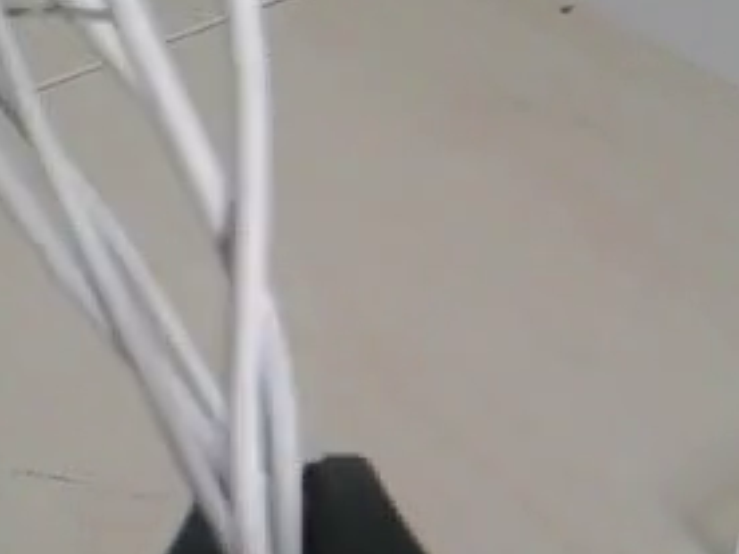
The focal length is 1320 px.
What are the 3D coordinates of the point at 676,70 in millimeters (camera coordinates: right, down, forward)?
(172, -117, 753)

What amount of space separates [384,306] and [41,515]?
18.2 centimetres

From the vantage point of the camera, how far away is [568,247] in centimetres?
64.0

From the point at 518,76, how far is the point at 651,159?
100 millimetres

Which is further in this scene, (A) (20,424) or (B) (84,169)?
(B) (84,169)

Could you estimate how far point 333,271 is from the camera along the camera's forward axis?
2.054ft

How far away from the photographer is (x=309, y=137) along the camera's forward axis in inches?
27.80

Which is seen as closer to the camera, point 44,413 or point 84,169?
point 44,413

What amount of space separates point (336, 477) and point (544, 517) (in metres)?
0.420

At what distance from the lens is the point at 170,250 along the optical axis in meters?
0.637

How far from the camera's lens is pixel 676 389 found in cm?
57.3

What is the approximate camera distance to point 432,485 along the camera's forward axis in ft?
1.745

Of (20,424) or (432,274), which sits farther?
(432,274)

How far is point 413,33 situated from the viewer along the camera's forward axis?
0.787 m

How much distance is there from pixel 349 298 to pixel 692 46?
0.910 ft

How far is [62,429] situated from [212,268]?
4.46 inches

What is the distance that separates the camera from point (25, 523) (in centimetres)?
51.5

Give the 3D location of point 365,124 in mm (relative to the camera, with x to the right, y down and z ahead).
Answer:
(-2, -83, 717)

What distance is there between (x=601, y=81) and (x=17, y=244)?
0.335 m

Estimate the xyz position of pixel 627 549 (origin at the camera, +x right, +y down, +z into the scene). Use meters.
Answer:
(0.095, 0.101, 0.511)

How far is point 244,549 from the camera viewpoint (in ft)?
0.325
